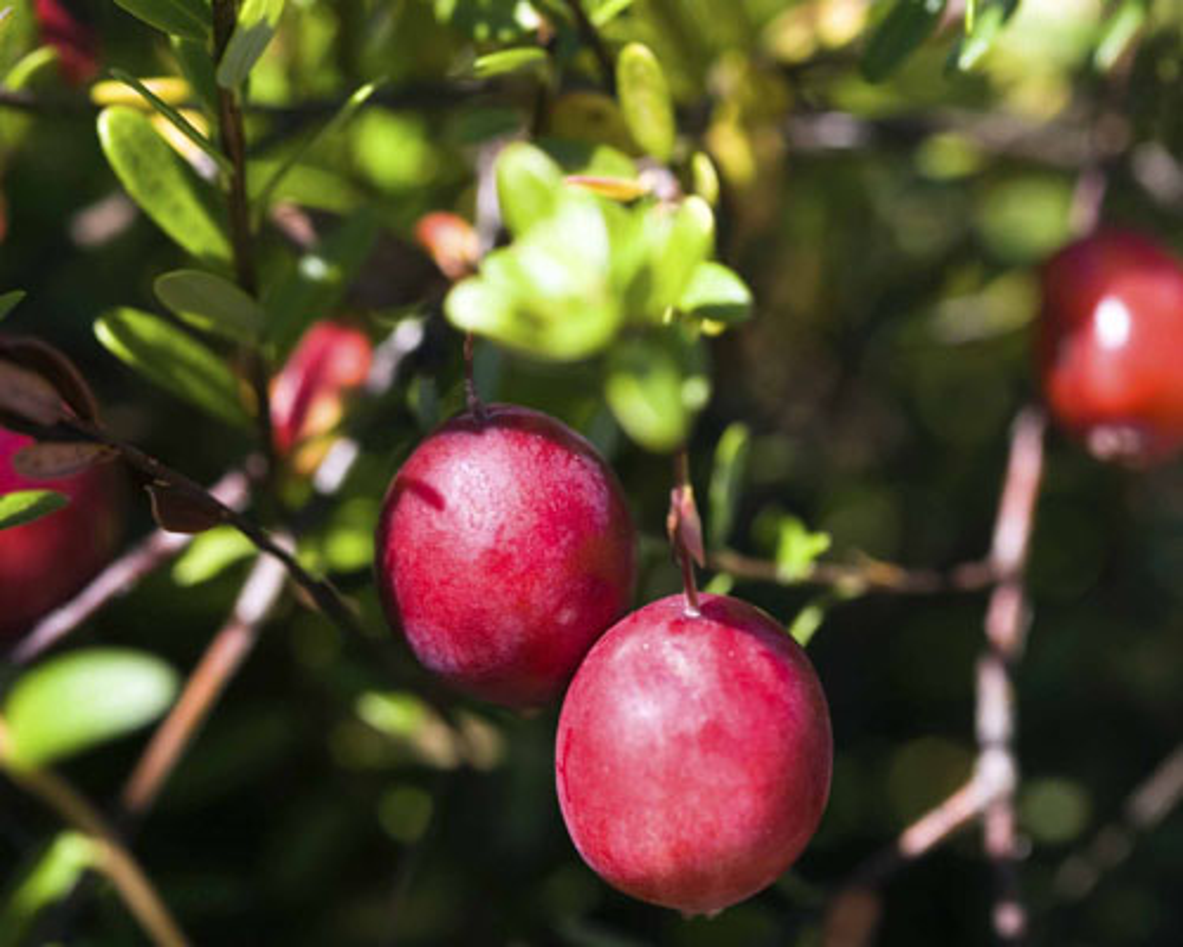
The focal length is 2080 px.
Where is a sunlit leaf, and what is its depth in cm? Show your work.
Location: (173, 361)
Edges: (102, 316), (247, 417)
Span in the image = sqrt((247 - 102)^2 + (417 - 316)^2) = 177 px
Real span ≈ 1.1 cm
Distance from the camera = focal length * real span / span in the image = 2080 * 1.1 / 177 = 12.9 cm
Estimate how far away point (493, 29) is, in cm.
13.0
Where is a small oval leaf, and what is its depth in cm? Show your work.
Location: (162, 183)
Edges: (105, 110), (225, 261)
Span in the image = sqrt((225 - 105)^2 + (261 - 110)^2) = 193 px
Real span ≈ 1.1 cm
Distance from the camera = focal length * real span / span in the image = 2080 * 1.1 / 193 = 11.9 cm
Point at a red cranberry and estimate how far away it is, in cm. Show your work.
Location: (694, 754)
Edges: (675, 907), (713, 597)
Span in the image = sqrt((713 - 675)^2 + (907 - 597)^2) = 312 px
Real span ≈ 1.7 cm
Distance from the camera = focal length * real span / span in the image = 2080 * 1.7 / 312 = 11.3 cm
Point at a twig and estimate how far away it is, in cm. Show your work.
Location: (1002, 668)
Edges: (997, 938), (1020, 413)
Span in the image = sqrt((1020 - 997)^2 + (938 - 413)^2) = 526 px
Real span ≈ 3.9 cm
Distance from the camera = focal length * real span / span in the image = 2080 * 3.9 / 526 = 15.4 cm
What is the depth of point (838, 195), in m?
0.201
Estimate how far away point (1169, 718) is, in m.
0.197
